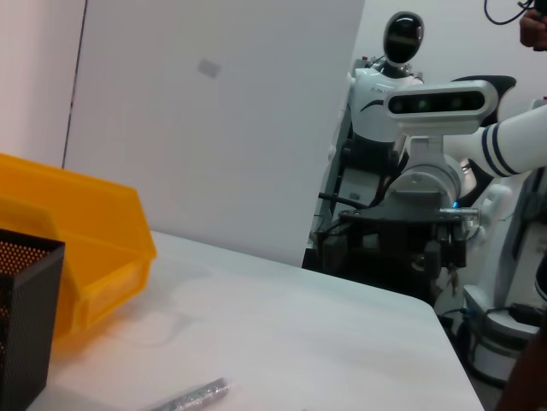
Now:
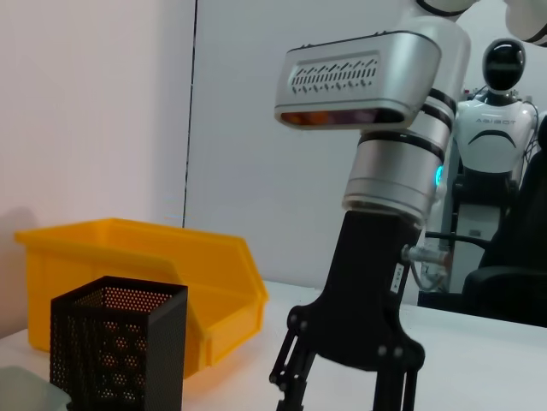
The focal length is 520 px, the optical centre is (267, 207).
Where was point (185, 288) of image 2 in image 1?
[63, 244]
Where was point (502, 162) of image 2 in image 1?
[387, 132]
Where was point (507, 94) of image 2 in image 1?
[401, 67]
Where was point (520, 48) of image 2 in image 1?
[420, 24]
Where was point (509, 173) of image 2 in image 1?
[393, 144]
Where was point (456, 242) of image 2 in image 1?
[337, 204]
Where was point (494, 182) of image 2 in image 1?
[378, 151]
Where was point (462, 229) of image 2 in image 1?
[344, 192]
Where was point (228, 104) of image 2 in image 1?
[127, 34]
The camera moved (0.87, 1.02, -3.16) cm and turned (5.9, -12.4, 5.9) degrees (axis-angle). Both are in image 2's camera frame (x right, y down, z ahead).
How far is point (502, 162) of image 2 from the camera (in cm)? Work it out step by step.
In image 1: (387, 132)
Lens distortion: small
With the camera's turn undone = (387, 132) rotated by (-5.9, 12.4, -5.9) degrees = (505, 164)
Disparity in x = 505 - 502 = 3 px, too small to triangulate
Depth ≈ 214.8 cm
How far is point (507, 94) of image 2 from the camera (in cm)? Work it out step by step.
In image 1: (401, 67)
Lens distortion: small
With the camera's turn undone = (401, 67) rotated by (-5.9, 12.4, -5.9) degrees = (511, 95)
Disparity in x = 511 - 507 = 4 px, too small to triangulate
Depth ≈ 210.4 cm
